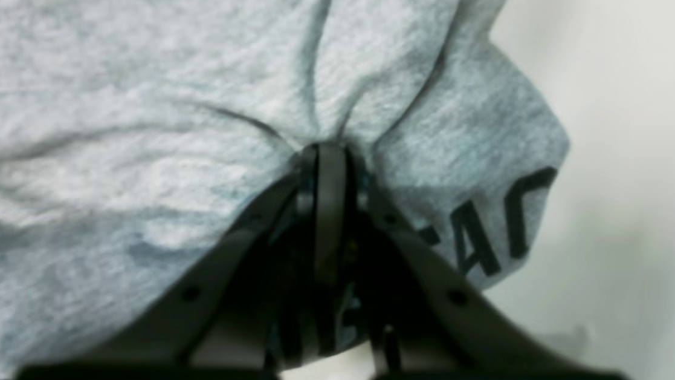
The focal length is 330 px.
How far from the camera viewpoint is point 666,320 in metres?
0.151

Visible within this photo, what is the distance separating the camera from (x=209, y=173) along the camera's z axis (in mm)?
117

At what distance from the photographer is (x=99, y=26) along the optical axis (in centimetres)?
11.3

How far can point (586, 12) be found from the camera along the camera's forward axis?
0.419ft

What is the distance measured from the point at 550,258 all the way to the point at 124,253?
17.4cm

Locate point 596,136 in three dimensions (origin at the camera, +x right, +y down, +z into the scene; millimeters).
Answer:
(106, -22, 136)

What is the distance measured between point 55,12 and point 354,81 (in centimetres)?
10.8

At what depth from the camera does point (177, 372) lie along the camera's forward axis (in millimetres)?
39

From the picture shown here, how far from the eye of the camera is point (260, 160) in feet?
0.384

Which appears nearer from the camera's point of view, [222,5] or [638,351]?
[222,5]

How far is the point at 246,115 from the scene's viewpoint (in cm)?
11.6

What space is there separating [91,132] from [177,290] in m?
0.085

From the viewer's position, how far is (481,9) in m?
0.119

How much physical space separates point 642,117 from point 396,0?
11.5 centimetres

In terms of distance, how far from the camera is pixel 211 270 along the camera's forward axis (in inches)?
2.69

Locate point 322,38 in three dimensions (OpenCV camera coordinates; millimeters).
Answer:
(-5, -51, 111)

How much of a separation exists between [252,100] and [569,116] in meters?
0.125

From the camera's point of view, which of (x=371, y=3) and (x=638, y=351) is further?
(x=638, y=351)

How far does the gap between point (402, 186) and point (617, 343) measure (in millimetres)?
130

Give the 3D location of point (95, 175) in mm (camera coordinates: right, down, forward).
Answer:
(-87, -5, 116)

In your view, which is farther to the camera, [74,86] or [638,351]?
[638,351]
